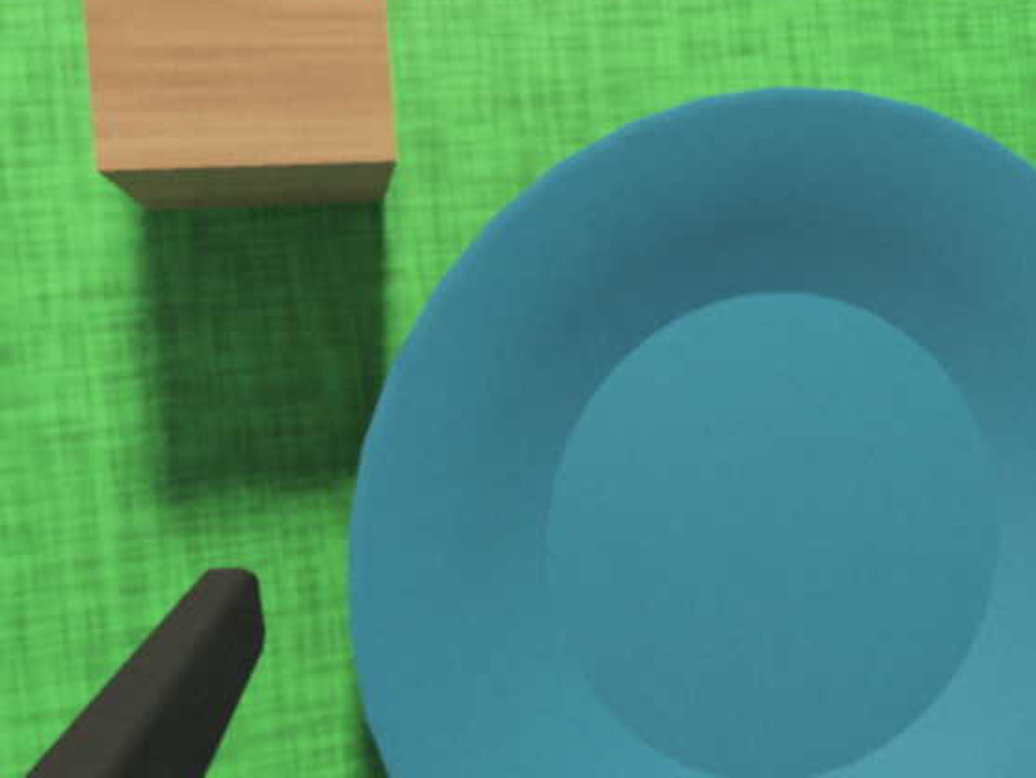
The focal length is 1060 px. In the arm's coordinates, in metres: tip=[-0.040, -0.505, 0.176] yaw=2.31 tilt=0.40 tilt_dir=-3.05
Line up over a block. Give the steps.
Block: at (237, 43)
Spot straight below the gripper: (538, 505)
Offset right in the image ≈ -0.053 m
Offset up in the image ≈ 0.082 m
Image right, in the arm's axes = (cos(yaw), sin(yaw)) = (cos(2.31), sin(2.31)) = (-0.674, 0.739)
Image up, in the arm's axes = (-sin(yaw), cos(yaw)) = (-0.739, -0.674)
Move = offset right × image right + offset up × image up = -0.053 × (-0.674, 0.739) + 0.082 × (-0.739, -0.674) = (-0.025, -0.094) m
New position = tip + move = (-0.040, -0.505) + (-0.025, -0.094) = (-0.065, -0.599) m
Length of the move = √((-0.025)² + (-0.094)²) = 0.097 m
Lined up to begin with (within 0.02 m)? 0.097 ≥ 0.02, so no
